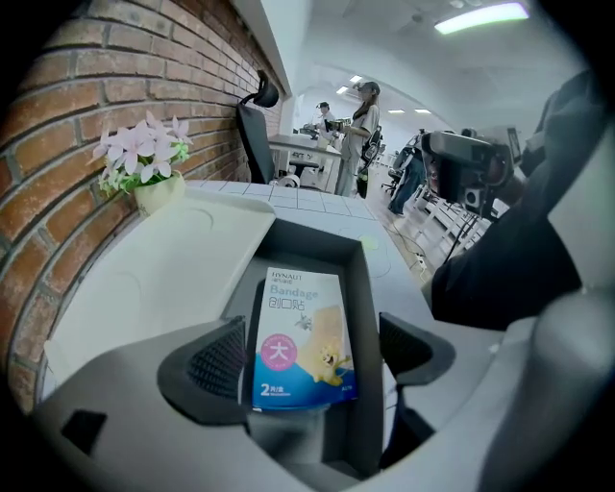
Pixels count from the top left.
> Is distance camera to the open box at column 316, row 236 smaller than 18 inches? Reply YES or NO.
YES
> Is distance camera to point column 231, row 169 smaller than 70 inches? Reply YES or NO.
YES
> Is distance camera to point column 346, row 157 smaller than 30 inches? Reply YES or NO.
NO
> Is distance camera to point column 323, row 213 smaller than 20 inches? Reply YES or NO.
YES
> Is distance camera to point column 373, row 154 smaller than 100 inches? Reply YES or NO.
YES
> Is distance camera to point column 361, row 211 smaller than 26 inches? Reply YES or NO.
YES
